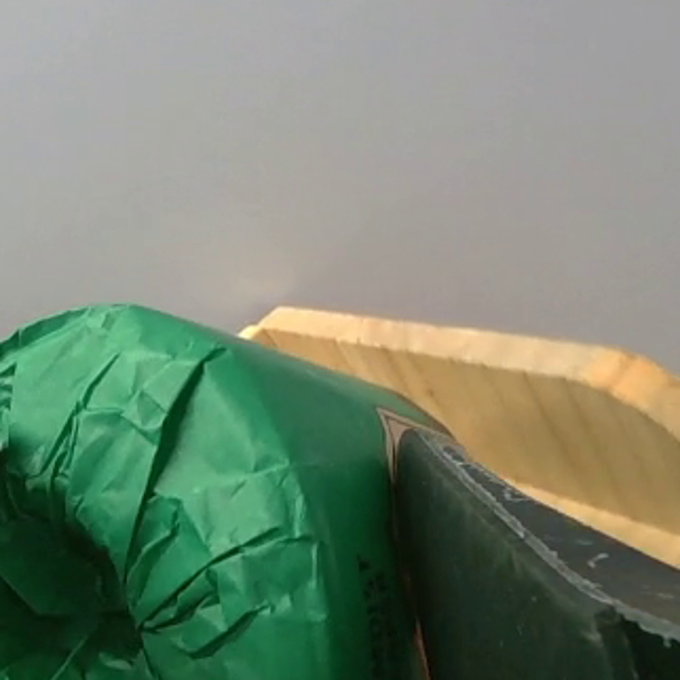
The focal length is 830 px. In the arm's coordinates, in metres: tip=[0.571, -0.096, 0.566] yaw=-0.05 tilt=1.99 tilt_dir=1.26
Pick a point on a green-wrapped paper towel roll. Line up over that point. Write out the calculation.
Green-wrapped paper towel roll: pixel (189, 662)
Spot straight below the gripper: (192, 447)
Offset right in the image ~ -0.004 m
Offset up in the image ~ -0.042 m
Image right, in the arm's axes = (cos(yaw), sin(yaw)) = (cos(-0.05), sin(-0.05)) = (0.999, -0.050)
Image up, in the arm's axes = (-sin(yaw), cos(yaw)) = (0.050, 0.999)
Move = offset right * image right + offset up * image up = -0.004 * (0.999, -0.050) + (-0.042) * (0.050, 0.999) = (-0.006, -0.042) m
Target = tip + move = (0.571, -0.096) + (-0.006, -0.042) = (0.565, -0.138) m
Length of the move = sqrt((-0.006)**2 + (-0.042)**2) = 0.042 m
Lined up already (within 0.02 m)? 0.042 >= 0.02, so no
